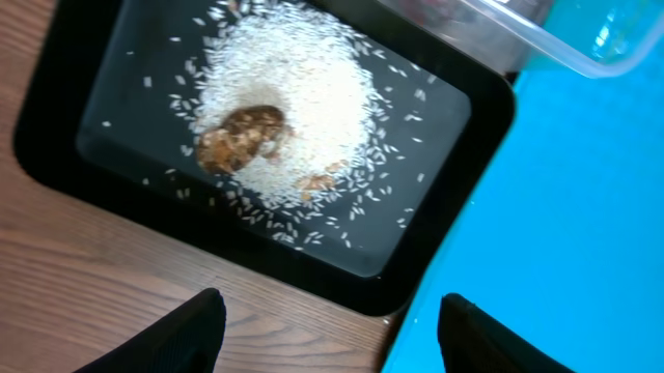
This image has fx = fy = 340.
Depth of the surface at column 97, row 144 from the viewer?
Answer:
23 centimeters
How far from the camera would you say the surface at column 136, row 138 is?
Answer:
24 centimeters
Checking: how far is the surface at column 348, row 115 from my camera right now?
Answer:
24 centimeters
